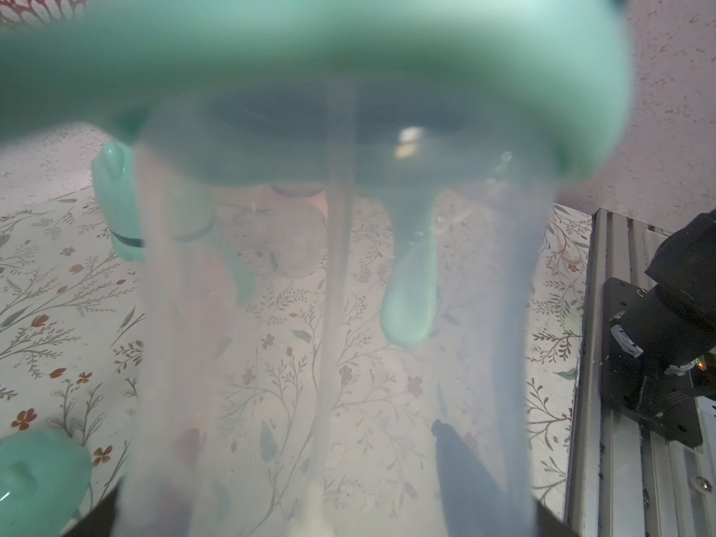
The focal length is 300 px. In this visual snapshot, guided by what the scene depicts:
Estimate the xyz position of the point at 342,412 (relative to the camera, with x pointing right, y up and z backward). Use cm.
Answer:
(-1.7, -12.9, -29.0)

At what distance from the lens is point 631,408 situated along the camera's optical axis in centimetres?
31.1

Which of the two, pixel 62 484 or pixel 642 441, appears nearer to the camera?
pixel 62 484

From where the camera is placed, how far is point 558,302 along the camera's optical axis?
40.7cm

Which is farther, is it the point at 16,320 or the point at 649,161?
the point at 649,161

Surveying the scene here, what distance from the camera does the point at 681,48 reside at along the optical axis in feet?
1.474

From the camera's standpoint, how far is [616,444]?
295mm

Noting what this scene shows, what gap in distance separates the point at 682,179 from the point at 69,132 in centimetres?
97.6

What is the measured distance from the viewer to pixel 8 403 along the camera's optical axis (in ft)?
0.746

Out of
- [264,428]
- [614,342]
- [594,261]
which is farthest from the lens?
[594,261]

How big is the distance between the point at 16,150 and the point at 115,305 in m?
0.321

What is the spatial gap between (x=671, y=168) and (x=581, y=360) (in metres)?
0.385

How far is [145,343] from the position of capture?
28.6cm

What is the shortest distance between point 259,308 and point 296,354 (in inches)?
2.40

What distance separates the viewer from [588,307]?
0.409 meters

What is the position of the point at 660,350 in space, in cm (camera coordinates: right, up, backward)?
(30.7, -7.8, -34.4)

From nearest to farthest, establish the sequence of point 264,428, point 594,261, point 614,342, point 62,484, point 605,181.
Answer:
point 62,484
point 264,428
point 614,342
point 594,261
point 605,181

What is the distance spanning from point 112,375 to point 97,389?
15 millimetres

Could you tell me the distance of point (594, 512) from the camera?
10.02 inches

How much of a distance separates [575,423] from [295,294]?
0.965ft

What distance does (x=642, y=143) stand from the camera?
52.0 cm

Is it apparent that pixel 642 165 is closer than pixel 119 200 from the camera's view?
No

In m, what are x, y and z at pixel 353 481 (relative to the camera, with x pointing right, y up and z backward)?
(-0.005, -0.171, -0.260)
